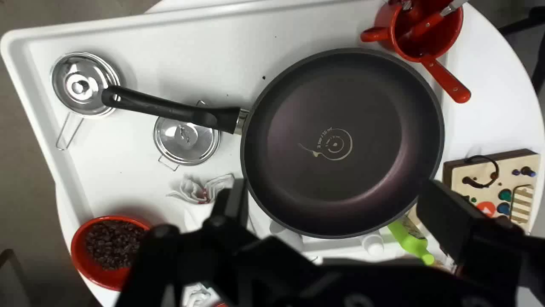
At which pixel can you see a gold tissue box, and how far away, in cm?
There isn't a gold tissue box in this view.

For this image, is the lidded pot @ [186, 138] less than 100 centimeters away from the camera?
Yes.

